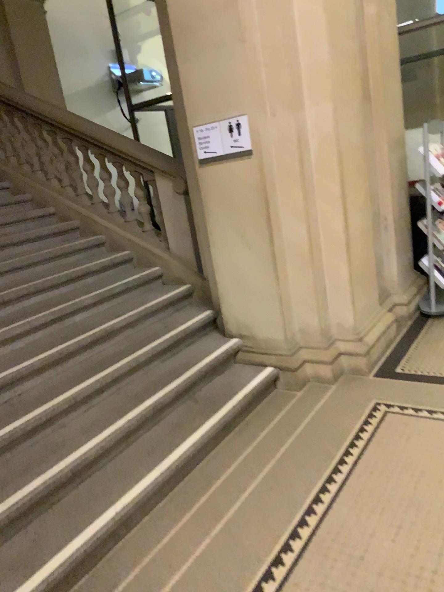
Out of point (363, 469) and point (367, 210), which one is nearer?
point (363, 469)

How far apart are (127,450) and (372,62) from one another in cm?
340

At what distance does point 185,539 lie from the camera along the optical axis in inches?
84.8

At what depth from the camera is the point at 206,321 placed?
3.83m

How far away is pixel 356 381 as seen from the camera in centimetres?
331

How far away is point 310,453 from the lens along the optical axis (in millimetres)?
2609

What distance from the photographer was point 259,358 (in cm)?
353

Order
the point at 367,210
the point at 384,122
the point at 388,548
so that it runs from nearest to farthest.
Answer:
1. the point at 388,548
2. the point at 367,210
3. the point at 384,122

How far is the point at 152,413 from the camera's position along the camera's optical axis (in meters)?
2.96

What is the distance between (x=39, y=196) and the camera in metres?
4.86

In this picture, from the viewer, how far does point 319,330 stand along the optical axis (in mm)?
3484

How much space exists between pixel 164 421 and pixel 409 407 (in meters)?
1.44

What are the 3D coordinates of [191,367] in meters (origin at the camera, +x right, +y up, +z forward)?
(-0.19, -0.51, 3.17)

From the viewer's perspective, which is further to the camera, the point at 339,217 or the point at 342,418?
the point at 339,217

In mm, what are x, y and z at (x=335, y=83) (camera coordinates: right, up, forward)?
(743, 1340, 3186)

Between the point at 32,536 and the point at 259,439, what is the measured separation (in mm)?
1267

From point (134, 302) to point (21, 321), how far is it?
0.83 m

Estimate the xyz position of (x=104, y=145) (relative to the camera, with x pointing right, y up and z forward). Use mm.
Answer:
(-1060, 1305, 4449)

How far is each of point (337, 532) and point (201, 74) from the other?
268cm

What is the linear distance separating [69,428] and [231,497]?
3.07ft

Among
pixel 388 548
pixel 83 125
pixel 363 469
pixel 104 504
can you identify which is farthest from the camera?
pixel 83 125

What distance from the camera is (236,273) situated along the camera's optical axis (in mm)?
3457

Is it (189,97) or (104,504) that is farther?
(189,97)
